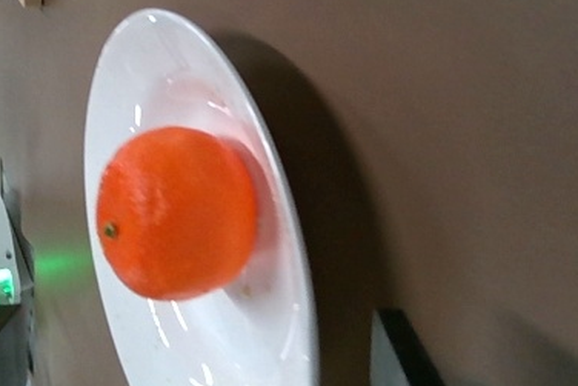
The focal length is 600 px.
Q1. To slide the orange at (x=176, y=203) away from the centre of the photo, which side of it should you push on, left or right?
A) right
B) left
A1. A

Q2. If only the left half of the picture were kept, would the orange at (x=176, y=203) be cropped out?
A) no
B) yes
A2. A

